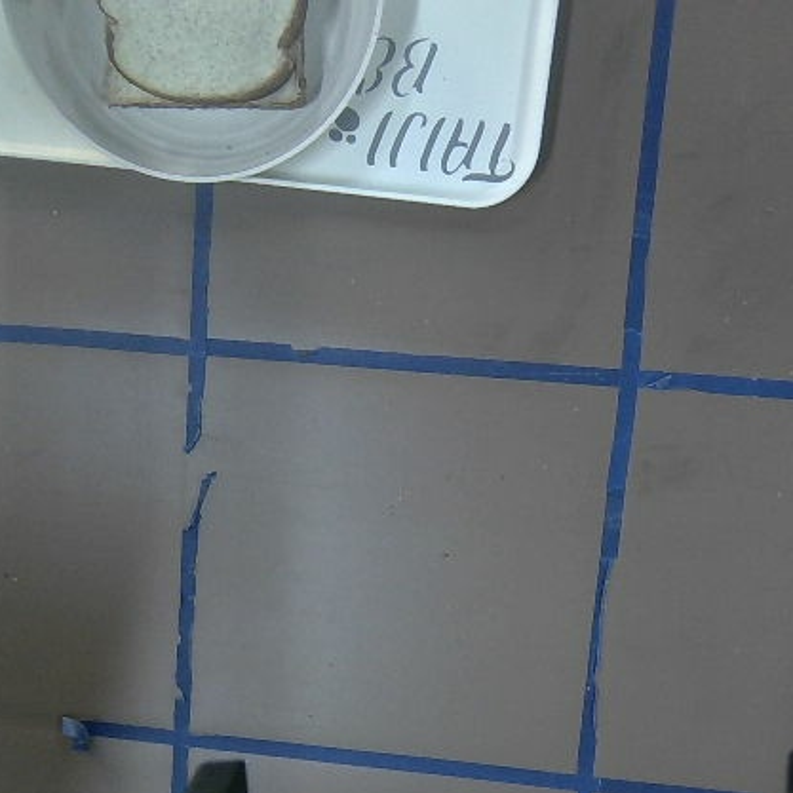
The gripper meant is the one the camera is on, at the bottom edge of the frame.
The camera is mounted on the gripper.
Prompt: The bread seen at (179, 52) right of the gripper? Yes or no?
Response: No.

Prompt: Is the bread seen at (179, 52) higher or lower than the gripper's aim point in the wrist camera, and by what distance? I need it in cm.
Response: 24.1 up

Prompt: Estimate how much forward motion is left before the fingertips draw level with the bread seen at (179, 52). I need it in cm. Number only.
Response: 32.3

